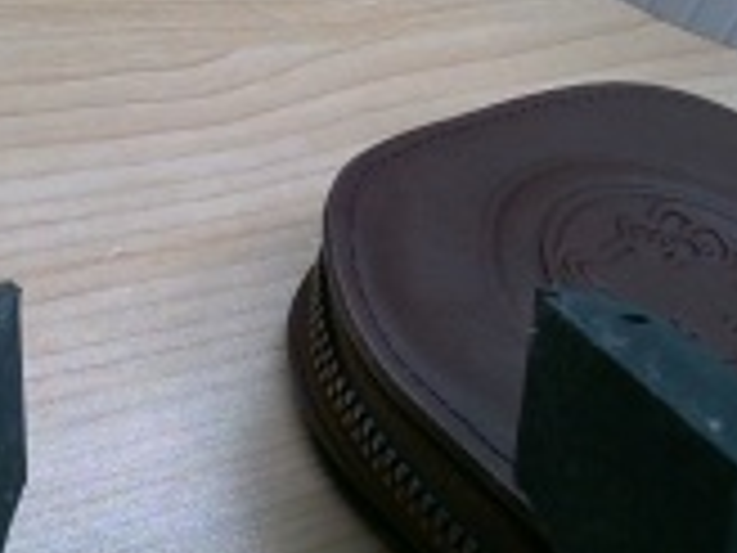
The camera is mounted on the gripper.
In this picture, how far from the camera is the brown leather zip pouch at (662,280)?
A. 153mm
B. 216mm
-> A
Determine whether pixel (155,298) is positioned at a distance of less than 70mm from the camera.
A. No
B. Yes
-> A
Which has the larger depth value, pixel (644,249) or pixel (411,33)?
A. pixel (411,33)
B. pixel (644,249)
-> A
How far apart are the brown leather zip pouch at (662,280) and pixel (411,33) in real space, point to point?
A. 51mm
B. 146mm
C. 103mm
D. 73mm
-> C
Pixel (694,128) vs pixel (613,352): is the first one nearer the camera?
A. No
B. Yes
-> A
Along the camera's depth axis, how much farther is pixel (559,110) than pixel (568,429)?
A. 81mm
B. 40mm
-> A
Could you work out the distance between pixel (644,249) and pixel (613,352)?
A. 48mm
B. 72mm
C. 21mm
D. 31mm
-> B
